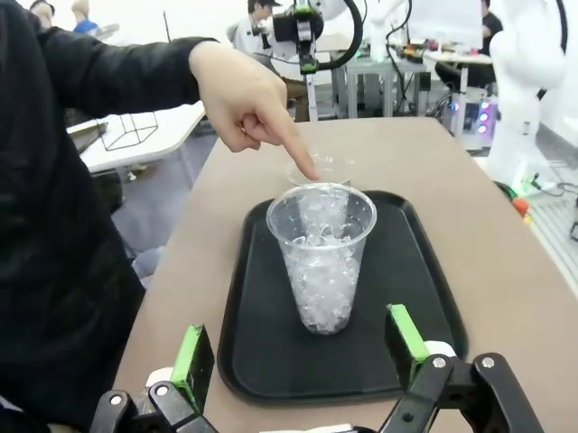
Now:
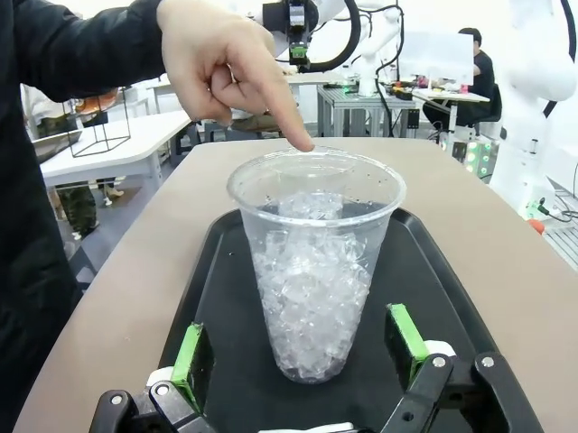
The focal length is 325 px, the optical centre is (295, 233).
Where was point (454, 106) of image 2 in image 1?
[465, 69]
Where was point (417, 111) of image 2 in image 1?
[428, 74]
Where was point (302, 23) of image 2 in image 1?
[309, 37]
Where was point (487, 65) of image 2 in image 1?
[497, 26]
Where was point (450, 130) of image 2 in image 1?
[461, 91]
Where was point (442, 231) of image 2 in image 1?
[431, 214]
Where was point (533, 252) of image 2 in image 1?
[509, 231]
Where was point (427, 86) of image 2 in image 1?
[437, 48]
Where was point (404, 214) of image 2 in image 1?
[399, 200]
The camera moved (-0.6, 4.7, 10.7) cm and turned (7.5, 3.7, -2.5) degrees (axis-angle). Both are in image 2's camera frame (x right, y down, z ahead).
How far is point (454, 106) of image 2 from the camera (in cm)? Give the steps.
Match in image 1: (465, 69)
Lens distortion: too large to triangulate
Depth ≈ 214.4 cm
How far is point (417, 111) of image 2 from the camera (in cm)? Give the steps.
Match in image 1: (428, 74)
Lens distortion: too large to triangulate
Depth ≈ 214.8 cm
